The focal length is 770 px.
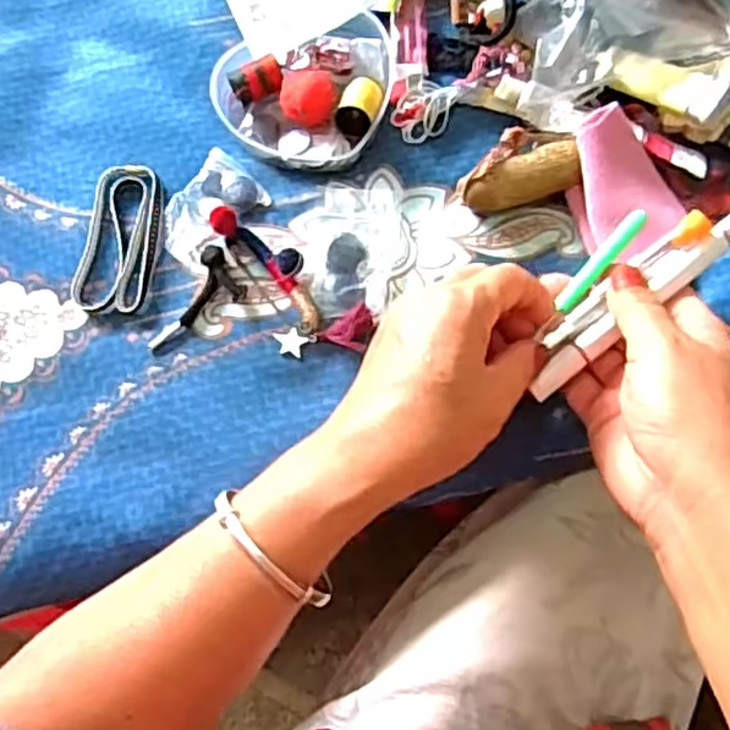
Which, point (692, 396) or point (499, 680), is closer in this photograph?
point (692, 396)

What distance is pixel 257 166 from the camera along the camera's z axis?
43.6cm

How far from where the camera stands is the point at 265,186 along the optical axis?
432 mm

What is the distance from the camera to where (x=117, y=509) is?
1.285 feet

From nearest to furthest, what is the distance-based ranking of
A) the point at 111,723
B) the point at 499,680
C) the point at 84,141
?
the point at 111,723, the point at 499,680, the point at 84,141

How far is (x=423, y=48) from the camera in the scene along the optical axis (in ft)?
1.454

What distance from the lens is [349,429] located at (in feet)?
1.056

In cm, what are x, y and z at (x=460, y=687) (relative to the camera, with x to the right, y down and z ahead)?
(4.7, 16.0, 39.3)

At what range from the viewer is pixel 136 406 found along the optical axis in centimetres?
39.9

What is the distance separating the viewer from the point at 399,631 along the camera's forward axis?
0.429m

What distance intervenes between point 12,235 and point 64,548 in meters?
0.181

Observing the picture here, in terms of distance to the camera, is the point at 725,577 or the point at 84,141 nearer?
the point at 725,577

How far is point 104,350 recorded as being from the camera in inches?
16.13

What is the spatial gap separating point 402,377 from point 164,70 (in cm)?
26.3

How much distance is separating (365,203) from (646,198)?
0.487ft

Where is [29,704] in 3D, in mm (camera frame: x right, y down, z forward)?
(-124, 126, 283)

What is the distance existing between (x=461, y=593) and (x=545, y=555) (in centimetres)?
4.9

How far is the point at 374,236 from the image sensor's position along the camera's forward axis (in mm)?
420

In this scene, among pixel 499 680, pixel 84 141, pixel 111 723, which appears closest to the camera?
pixel 111 723

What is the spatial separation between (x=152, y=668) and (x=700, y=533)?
0.213 meters

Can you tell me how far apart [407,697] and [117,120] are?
0.360 meters

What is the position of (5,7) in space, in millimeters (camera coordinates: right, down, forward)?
(-229, -228, 463)

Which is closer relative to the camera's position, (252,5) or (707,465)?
(707,465)
